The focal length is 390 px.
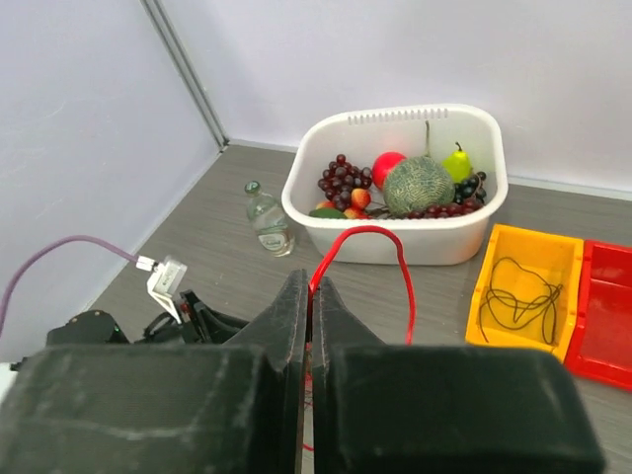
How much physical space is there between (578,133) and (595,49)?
0.461 feet

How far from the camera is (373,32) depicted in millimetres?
667

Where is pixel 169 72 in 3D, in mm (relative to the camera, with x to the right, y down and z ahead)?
(-349, -386, 904)

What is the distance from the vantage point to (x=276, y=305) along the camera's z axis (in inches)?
4.26

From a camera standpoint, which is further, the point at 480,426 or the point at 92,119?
the point at 92,119

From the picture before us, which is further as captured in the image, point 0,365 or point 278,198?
point 278,198

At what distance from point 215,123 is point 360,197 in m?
0.55

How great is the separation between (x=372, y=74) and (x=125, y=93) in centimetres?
52.5

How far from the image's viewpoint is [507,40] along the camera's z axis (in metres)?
0.58

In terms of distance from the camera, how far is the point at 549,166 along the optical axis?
0.70 meters

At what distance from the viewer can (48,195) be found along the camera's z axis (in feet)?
2.41

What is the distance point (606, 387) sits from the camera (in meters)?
0.48

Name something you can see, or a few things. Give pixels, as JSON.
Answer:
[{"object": "red strand", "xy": [363, 228]}, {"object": "coiled black wire", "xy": [518, 292]}]

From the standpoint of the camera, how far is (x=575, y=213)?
0.66 meters

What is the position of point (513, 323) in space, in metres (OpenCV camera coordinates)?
(0.285, 0.126, 0.558)

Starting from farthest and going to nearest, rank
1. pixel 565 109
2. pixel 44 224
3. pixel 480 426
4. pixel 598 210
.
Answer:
pixel 44 224
pixel 598 210
pixel 565 109
pixel 480 426

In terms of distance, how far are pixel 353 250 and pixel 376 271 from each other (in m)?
0.07

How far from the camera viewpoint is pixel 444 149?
2.344 feet
